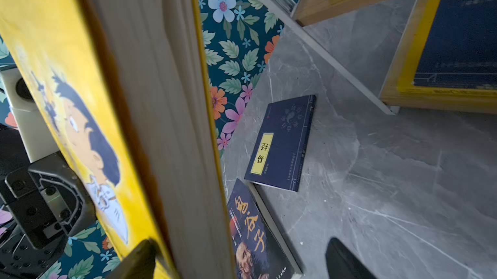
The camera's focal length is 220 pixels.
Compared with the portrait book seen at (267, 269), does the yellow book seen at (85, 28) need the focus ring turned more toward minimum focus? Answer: yes
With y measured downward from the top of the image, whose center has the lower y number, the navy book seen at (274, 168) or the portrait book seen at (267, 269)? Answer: the navy book
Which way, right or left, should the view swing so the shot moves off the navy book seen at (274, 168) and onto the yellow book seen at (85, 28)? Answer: left
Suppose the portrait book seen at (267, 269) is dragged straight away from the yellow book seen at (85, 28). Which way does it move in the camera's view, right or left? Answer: right
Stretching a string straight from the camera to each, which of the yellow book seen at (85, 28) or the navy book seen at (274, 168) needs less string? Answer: the yellow book
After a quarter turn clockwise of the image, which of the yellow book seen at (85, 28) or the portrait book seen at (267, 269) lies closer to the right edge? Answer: the yellow book
